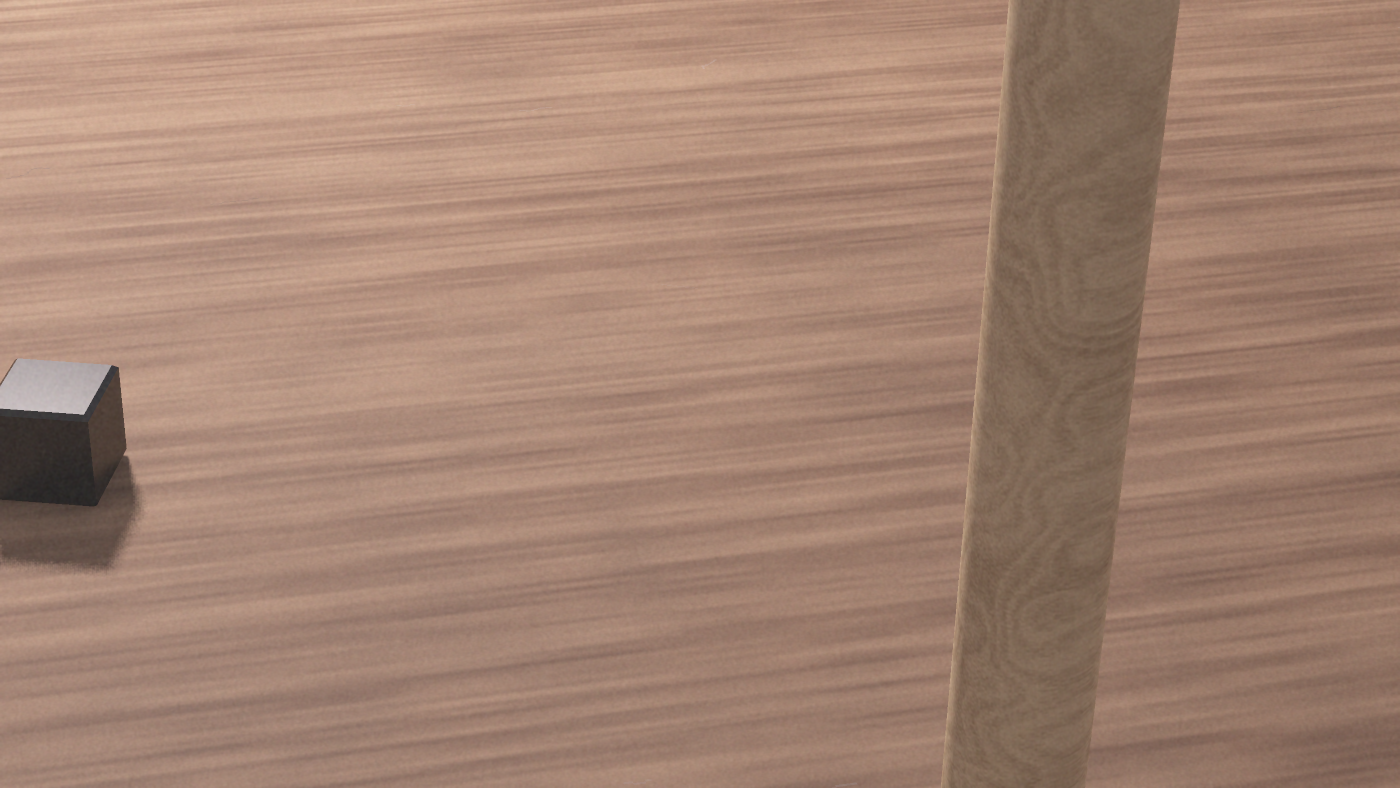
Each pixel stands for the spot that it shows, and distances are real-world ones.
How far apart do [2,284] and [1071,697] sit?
1.502ft

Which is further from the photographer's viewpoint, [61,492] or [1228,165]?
[1228,165]

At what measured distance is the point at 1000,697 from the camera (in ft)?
1.409

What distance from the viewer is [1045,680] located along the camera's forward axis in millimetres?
426

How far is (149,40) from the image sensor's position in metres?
0.950

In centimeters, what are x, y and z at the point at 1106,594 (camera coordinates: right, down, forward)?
(6.3, 3.1, 42.6)

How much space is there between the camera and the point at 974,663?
0.430 metres

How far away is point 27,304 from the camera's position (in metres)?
0.788

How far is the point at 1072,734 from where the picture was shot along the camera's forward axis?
0.435 m

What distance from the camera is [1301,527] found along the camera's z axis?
70.4 centimetres

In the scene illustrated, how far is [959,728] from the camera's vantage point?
0.439 meters

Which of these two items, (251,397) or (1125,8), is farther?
(251,397)

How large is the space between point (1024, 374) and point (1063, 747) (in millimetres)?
69

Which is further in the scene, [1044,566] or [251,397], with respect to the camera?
[251,397]

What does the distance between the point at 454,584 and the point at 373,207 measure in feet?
0.674

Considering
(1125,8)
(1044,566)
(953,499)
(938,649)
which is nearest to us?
(1125,8)

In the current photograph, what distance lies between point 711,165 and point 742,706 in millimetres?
282

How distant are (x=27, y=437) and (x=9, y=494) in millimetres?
19

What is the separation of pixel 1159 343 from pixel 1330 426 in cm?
5.9

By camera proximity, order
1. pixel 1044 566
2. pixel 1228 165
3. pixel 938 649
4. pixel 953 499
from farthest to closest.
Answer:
pixel 1228 165, pixel 953 499, pixel 938 649, pixel 1044 566

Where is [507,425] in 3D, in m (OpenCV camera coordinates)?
(-0.052, 0.008, 0.737)

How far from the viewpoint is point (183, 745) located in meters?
0.617

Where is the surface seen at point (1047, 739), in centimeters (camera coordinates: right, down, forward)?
(5.5, 5.4, 43.3)
